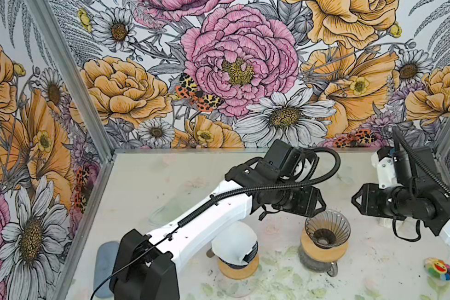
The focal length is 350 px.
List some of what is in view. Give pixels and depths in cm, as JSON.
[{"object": "grey glass dripper cone", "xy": [330, 229], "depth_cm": 89.5}, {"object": "grey ribbed glass pitcher", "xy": [311, 263], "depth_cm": 92.6}, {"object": "white paper coffee filter", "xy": [239, 238], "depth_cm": 80.7}]
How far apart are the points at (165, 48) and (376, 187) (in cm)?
69.5
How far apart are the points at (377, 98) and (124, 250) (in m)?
0.91
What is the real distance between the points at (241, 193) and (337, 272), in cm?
42.4
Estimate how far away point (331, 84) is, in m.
1.08
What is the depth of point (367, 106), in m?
1.14
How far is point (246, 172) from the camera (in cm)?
62.8
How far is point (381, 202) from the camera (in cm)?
69.1
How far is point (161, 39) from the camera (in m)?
0.97
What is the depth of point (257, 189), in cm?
59.7
